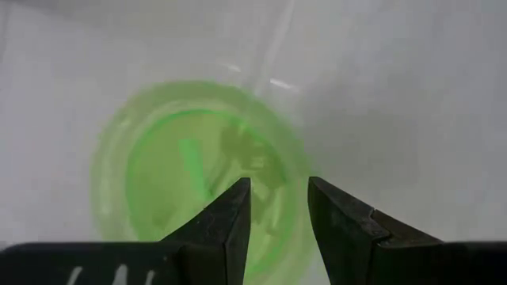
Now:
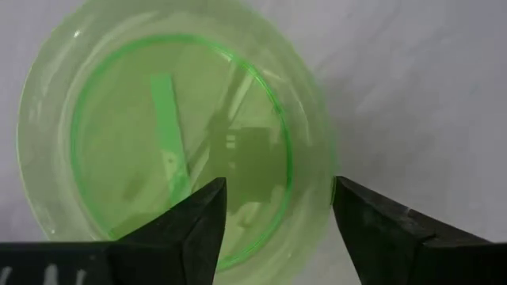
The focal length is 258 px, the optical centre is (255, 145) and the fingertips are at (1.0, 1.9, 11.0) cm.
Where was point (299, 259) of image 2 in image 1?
[301, 264]
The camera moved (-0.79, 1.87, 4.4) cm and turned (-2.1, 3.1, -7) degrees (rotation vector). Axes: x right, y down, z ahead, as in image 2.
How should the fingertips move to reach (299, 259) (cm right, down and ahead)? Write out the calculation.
Same point in image 1: (301, 264)
Lens distortion: small
With the camera's turn undone = (301, 264) rotated by (2.1, -3.1, 7) degrees = (272, 256)
Shift in x = 272 - 299 = -27 px
Pixels from centre = 272 - 255 = 17 px
Depth = (focal length × move right - pixels from centre × move ahead) / shift = (258 × (-0.79) - 17 × 4.4) / (-27) = (-203.82 - 74.8) / (-27) = -278.62 / (-27) = 10.3 cm
Right of the camera = (x - centre x) × depth / focal length = (299 - 255) × 10.3 / 258 = 1.8 cm
Down from the camera = (y - centre y) × depth / focal length = (259 - 145) × 10.3 / 258 = 4.6 cm
From the fingertips = (right, down, depth) - fingertips = (1.8, 4.6, 10.3) - (1.0, 1.9, 11.0) = (0.8, 2.7, -0.7) cm
If I closed now, would that point be between the fingertips? no
